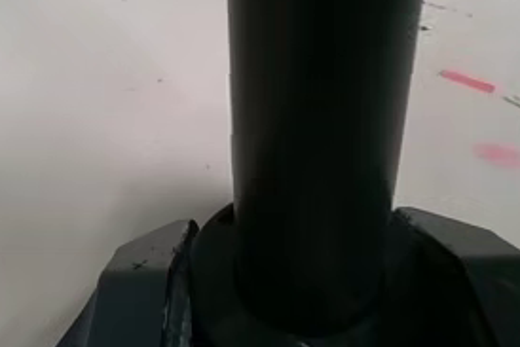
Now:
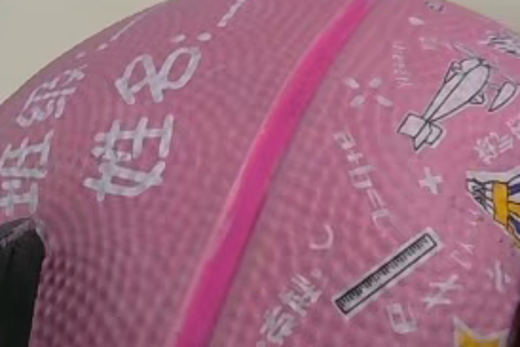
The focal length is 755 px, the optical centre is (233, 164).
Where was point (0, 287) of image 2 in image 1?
on the gripper
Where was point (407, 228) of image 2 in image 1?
out of view
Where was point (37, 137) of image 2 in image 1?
out of view
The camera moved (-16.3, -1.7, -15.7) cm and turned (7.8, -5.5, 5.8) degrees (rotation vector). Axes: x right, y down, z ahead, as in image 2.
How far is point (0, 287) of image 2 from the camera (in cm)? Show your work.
Match in image 1: it moves with the camera, so can't triangulate
Estimated depth ≈ 8.6 cm
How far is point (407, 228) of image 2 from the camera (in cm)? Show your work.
Match in image 1: out of view, so can't triangulate
Estimated depth ≈ 8.8 cm
